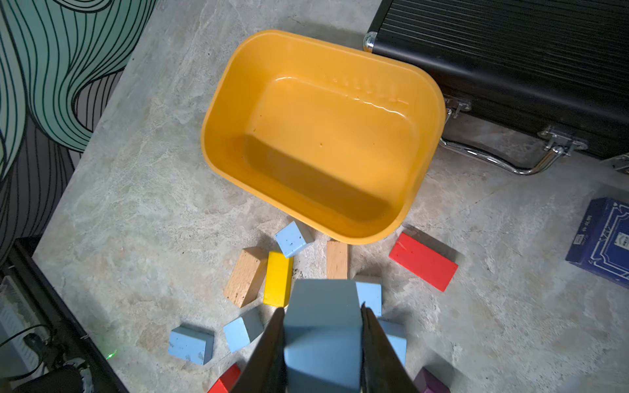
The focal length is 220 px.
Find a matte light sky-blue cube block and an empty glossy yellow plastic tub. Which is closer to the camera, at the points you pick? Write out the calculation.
Matte light sky-blue cube block: at (323, 343), depth ≈ 7.5 cm
Empty glossy yellow plastic tub: at (207, 142), depth ≈ 25.8 cm
Compare the depths: 7.5 < 25.8
Answer: matte light sky-blue cube block
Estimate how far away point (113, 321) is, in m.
0.35
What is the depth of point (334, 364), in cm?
7.4
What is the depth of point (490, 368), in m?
0.21
